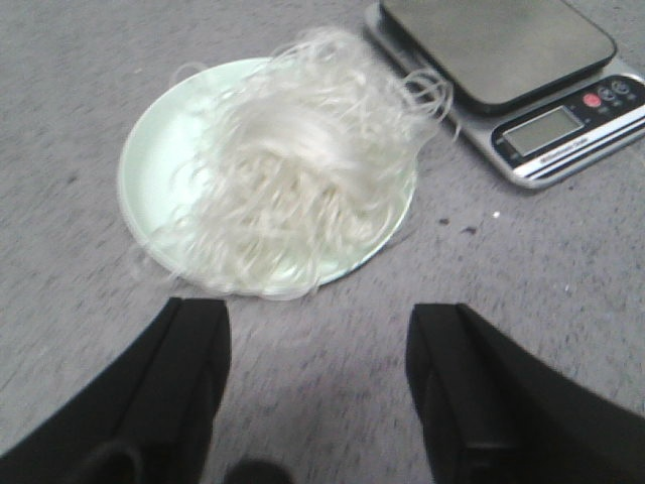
[request] Estimate the depth separation of the spot at pixel (50, 244) relative to the spot at pixel (449, 321). Give it in millimetres.
[reply] Approximately 189 mm.
[request] How far does the camera sit from the spot at pixel (391, 32) (millimetres)?
[reply] Approximately 378 mm.
[request] Could you estimate how far the spot at pixel (52, 213) is from the camera (millimetres)?
[reply] Approximately 307 mm.
[request] Which has the lower depth value, the spot at pixel (200, 158) or the spot at pixel (338, 105)?
[reply] The spot at pixel (338, 105).
[request] The spot at pixel (38, 118) — depth (millimetres)?
[reply] Approximately 350 mm.
